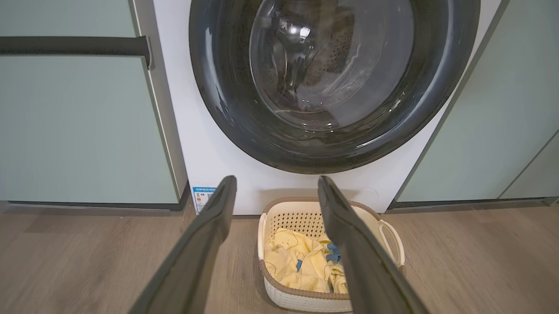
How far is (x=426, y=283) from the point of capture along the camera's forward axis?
0.55 m

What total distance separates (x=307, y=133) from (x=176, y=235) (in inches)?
19.09

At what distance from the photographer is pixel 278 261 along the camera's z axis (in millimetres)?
464

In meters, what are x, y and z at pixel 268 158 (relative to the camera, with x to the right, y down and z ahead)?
(-0.022, 0.012, 0.473)

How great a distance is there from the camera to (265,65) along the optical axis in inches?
15.87

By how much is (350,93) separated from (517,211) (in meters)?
0.94

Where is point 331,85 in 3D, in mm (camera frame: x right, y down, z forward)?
(107, -138, 437)

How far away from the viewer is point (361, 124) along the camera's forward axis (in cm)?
45.8

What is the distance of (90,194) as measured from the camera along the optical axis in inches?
21.66

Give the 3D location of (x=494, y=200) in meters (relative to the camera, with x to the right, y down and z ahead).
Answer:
(0.772, 0.170, 0.732)

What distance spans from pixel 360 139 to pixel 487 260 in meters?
0.59

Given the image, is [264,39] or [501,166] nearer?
[264,39]

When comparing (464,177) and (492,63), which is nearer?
(492,63)

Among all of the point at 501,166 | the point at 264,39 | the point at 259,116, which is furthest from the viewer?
the point at 501,166

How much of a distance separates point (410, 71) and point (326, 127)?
190 mm

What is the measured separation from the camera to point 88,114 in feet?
1.36

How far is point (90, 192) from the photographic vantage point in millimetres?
546

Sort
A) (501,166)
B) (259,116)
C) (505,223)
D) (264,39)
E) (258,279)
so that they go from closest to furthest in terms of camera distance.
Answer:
(264,39), (259,116), (258,279), (501,166), (505,223)

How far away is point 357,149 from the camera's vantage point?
1.561 feet

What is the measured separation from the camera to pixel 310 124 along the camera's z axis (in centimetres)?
47.6

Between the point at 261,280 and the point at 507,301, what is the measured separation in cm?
65.1

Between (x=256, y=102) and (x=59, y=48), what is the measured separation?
348mm

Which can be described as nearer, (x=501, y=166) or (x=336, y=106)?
(x=336, y=106)
